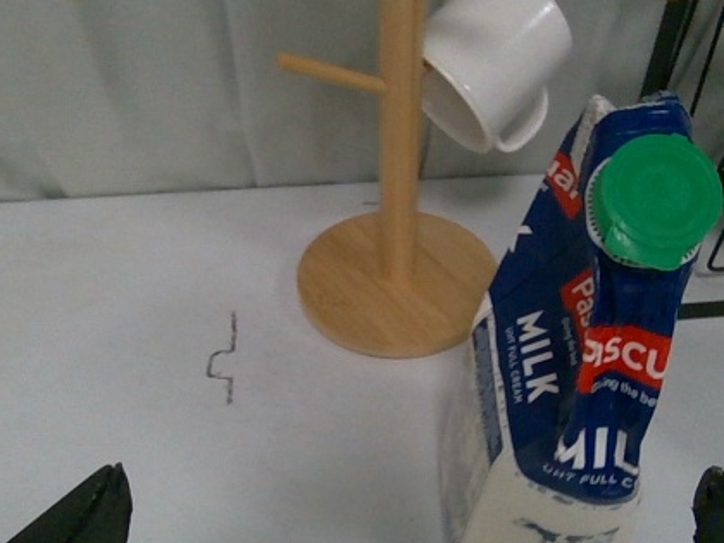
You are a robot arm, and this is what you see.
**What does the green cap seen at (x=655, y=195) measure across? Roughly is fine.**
Around 3 cm.

